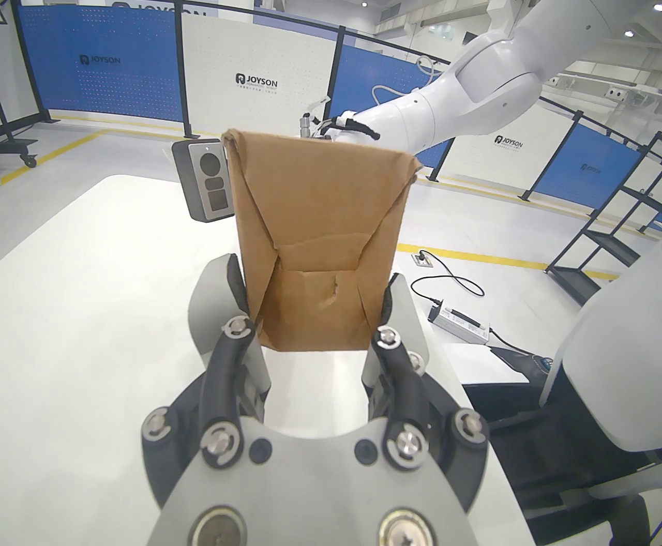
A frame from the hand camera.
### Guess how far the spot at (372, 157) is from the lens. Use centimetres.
8.4 cm

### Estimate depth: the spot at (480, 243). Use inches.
79.5 in

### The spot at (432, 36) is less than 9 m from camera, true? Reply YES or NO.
YES

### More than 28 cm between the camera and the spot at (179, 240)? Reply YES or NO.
YES

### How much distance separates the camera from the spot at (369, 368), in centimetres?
9.4 cm

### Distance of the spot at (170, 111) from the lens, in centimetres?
245.7 cm

